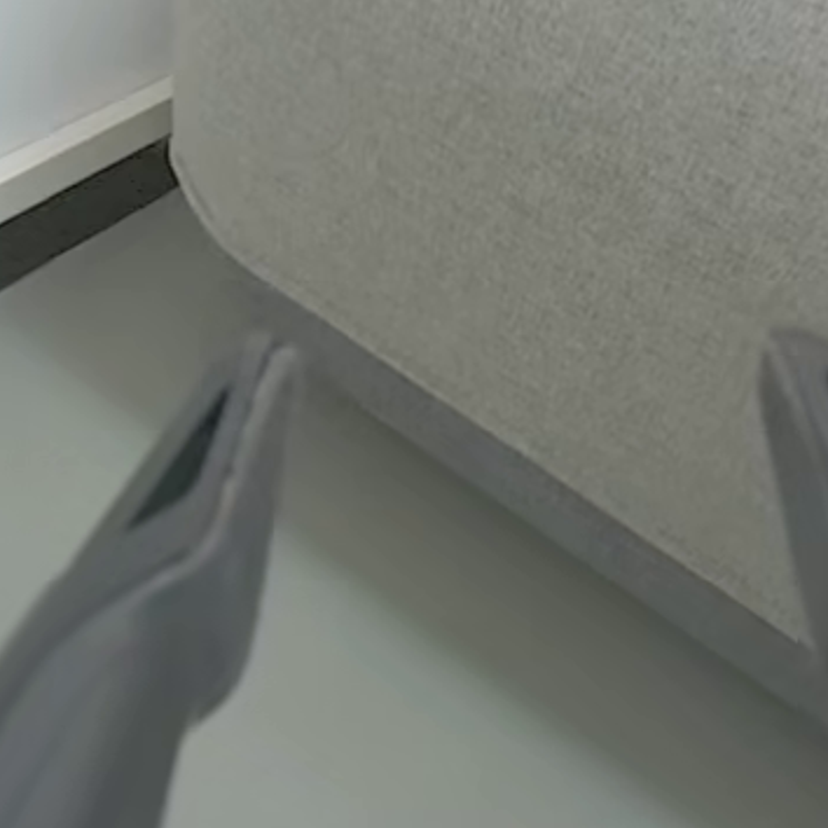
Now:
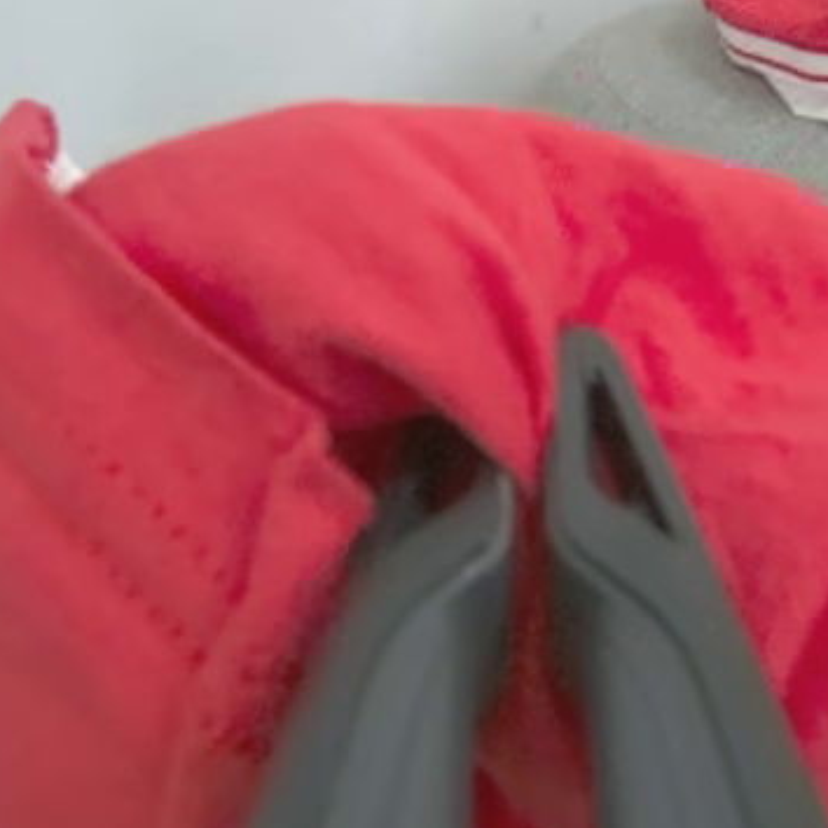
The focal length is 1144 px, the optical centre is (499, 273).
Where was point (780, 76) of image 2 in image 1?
out of view
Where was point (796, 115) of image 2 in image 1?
out of view
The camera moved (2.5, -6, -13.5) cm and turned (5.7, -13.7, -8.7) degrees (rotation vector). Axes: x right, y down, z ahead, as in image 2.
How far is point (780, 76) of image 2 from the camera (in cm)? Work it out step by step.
Match in image 1: out of view, so can't triangulate
Depth ~ 46.7 cm
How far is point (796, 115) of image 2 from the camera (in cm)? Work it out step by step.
Match in image 1: out of view, so can't triangulate
Depth ~ 46.9 cm
